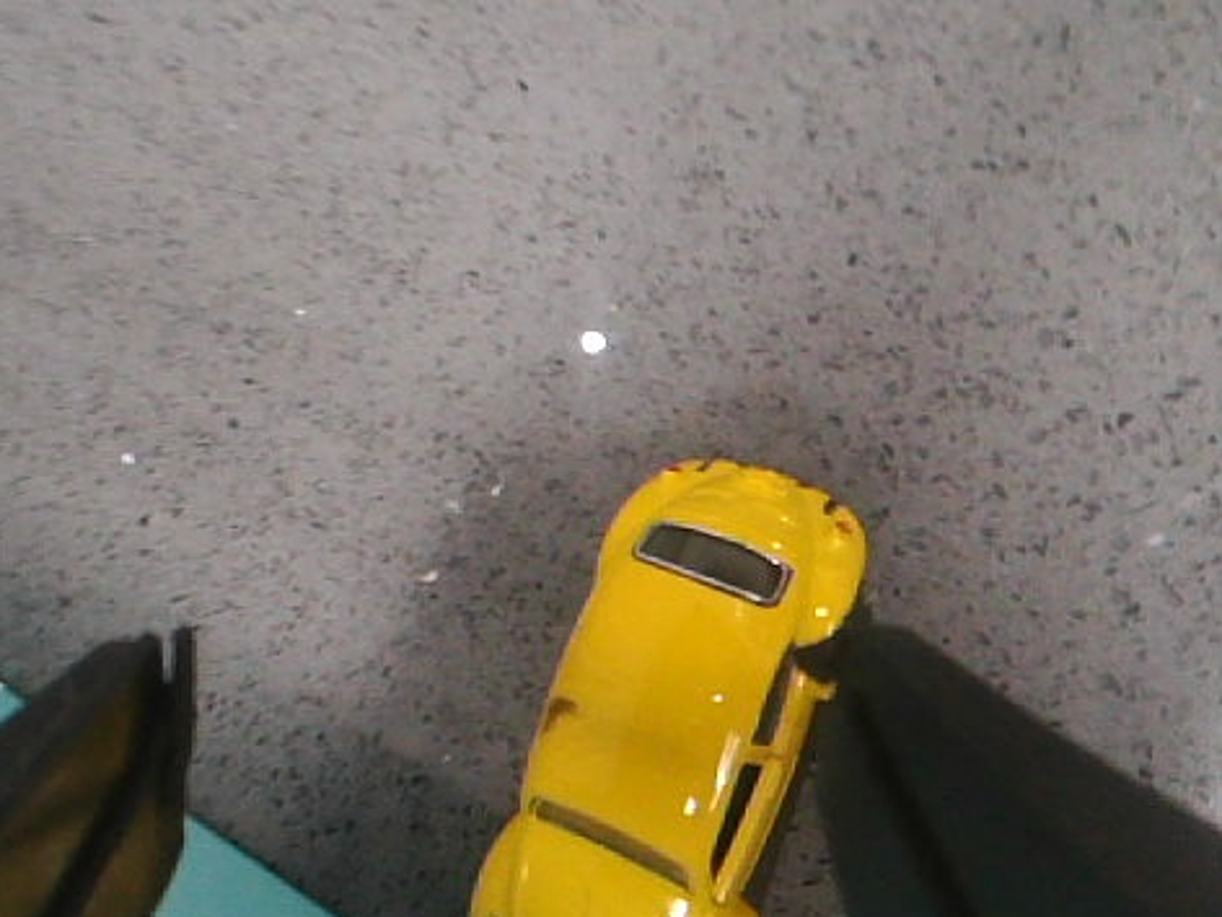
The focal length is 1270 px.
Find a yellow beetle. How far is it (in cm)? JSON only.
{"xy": [609, 915], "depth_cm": 21.1}
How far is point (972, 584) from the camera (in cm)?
23.3
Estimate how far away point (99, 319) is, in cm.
32.3
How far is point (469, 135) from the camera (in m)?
0.295
